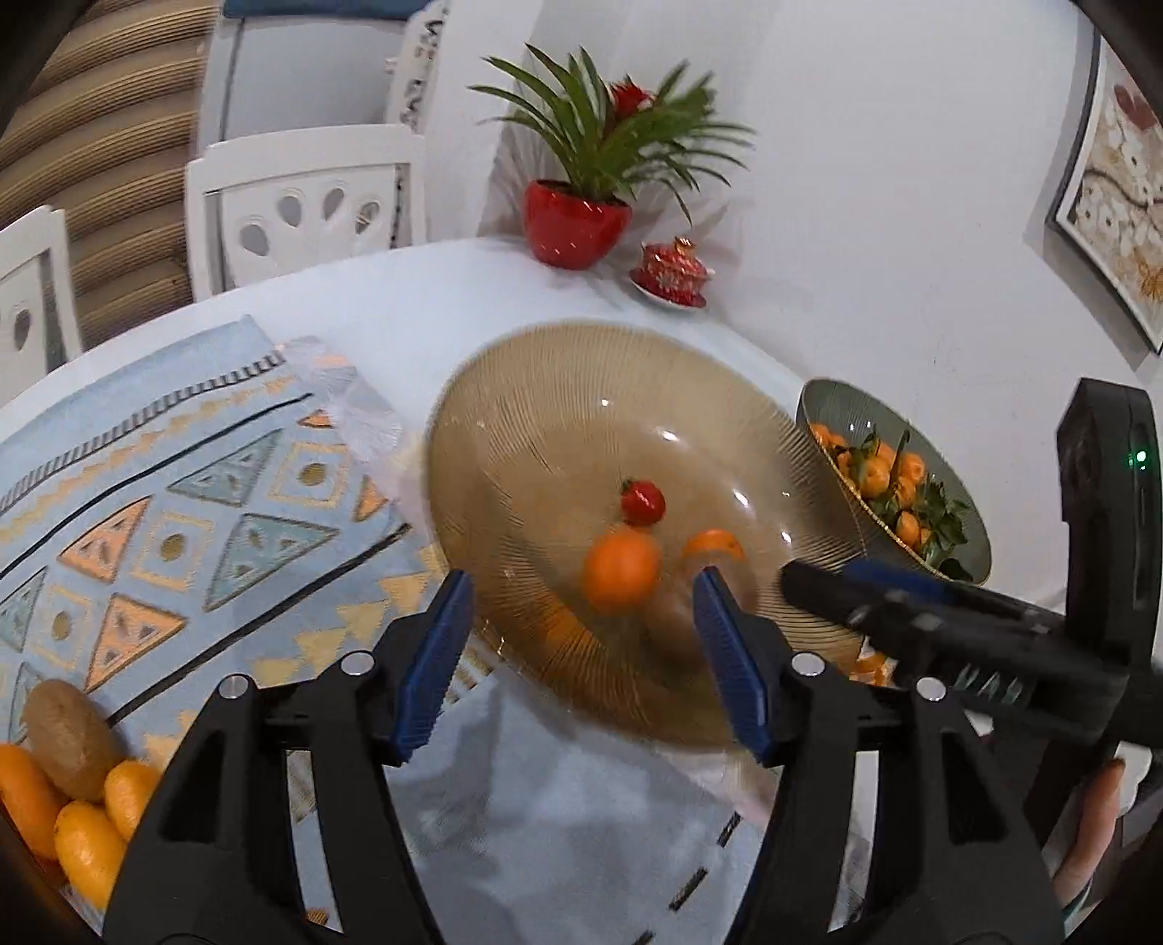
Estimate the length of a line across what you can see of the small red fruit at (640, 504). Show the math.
Physical span ≈ 2.9 cm
Opposite edges: (620, 504), (665, 504)
Span in pixels = 665 - 620 = 45 px
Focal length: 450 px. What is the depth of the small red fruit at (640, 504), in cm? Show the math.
Depth = focal length * physical span / span in pixels = 450 * 2.9 / 45 = 29.0 cm
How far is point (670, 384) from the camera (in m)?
0.338
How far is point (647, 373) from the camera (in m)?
0.333
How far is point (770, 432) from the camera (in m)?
0.327
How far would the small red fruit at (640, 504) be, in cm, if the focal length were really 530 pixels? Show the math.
Depth = focal length * physical span / span in pixels = 530 * 2.9 / 45 = 34.2 cm
